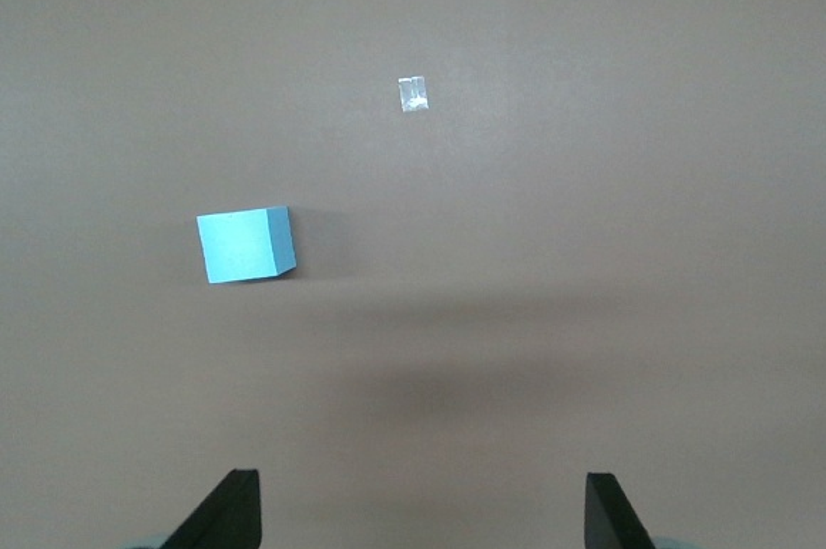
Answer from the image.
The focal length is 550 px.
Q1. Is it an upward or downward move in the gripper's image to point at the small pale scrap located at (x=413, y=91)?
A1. up

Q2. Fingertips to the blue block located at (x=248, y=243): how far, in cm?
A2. 36.6 centimetres

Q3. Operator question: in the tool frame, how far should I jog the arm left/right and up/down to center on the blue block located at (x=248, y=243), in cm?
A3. left 17.3 centimetres, then up 6.1 centimetres

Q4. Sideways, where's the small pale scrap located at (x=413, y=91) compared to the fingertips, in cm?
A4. left 3.3 centimetres

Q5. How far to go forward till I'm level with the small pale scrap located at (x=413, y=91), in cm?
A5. 36.1 centimetres

